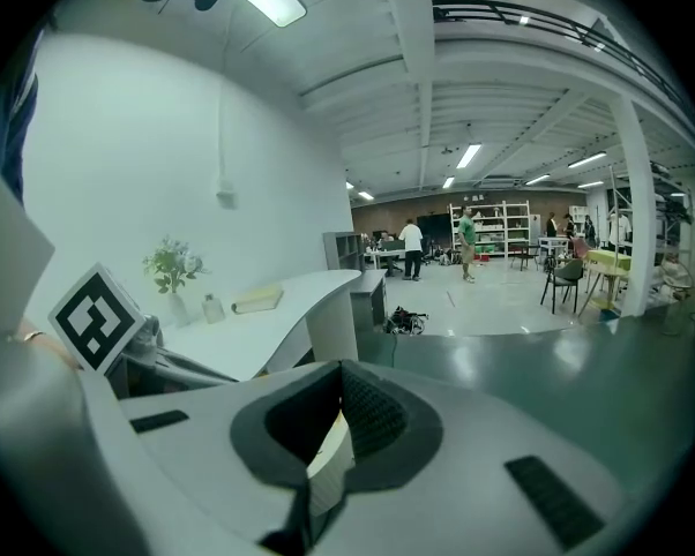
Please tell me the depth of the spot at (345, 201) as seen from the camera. 2.3 m
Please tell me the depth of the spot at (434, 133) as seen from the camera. 2.3 m
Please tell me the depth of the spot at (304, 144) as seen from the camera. 1.4 m
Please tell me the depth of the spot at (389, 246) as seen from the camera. 4.3 m
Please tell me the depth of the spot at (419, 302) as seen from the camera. 2.8 m
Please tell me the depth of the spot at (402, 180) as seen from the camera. 4.7 m
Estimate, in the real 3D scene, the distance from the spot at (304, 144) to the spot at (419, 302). 2.8 m
